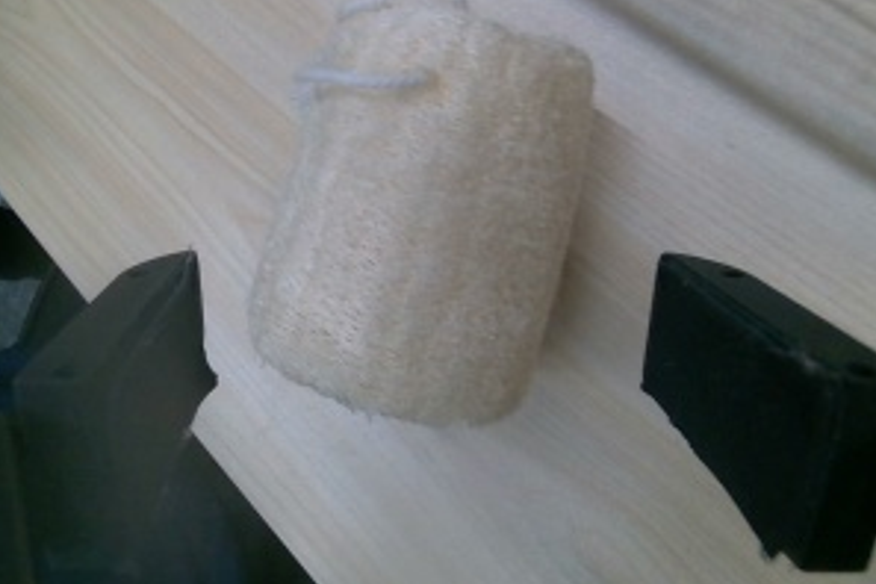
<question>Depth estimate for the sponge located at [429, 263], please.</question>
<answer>~12.0 centimetres</answer>
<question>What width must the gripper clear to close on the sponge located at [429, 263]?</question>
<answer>~5.9 centimetres</answer>
